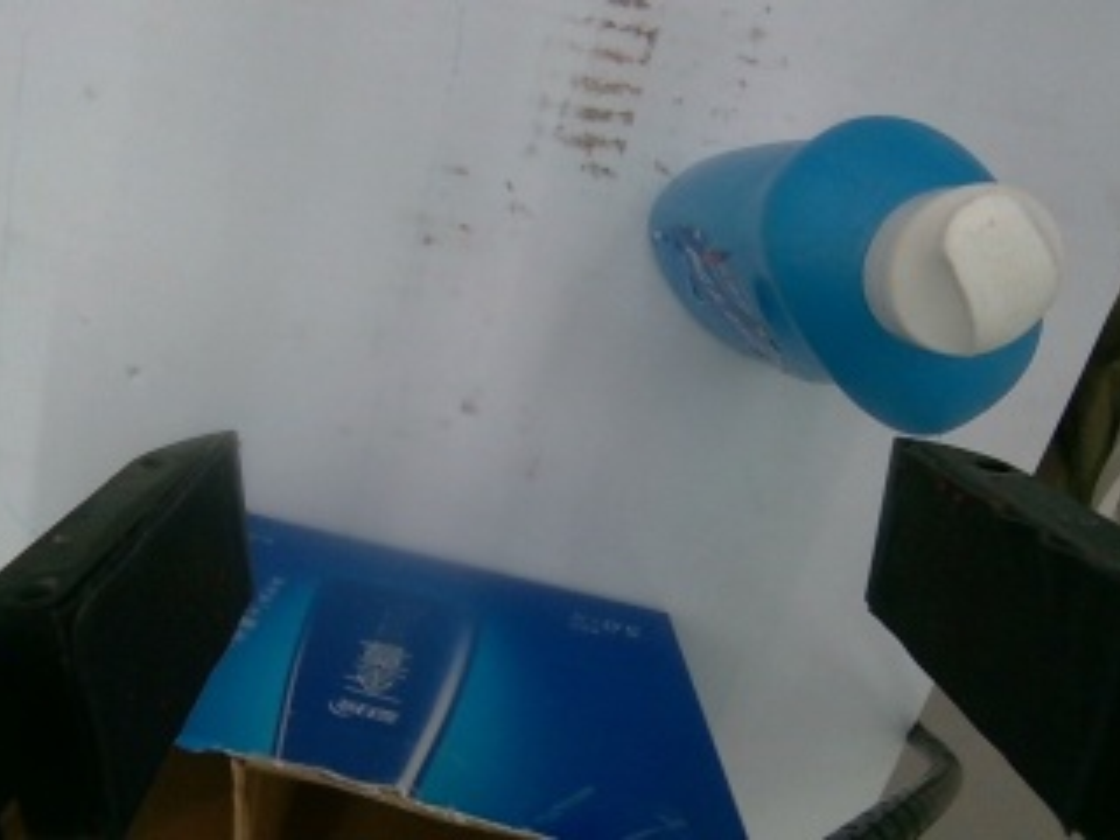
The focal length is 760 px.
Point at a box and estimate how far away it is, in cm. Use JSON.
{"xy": [442, 701], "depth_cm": 25.6}
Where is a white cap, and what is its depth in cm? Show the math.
Pixel: (964, 250)
Edge pixels: (962, 187), (962, 355)
Apparent span = 355 − 187 = 168 px
Actual span ≈ 3.2 cm
Distance = focal length × actual span / apparent span = 760 × 3.2 / 168 = 14.5 cm
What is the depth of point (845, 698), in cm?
37.6
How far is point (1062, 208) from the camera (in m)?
0.323
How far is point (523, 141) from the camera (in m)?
0.319
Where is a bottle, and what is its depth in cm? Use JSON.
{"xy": [862, 264], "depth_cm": 16.0}
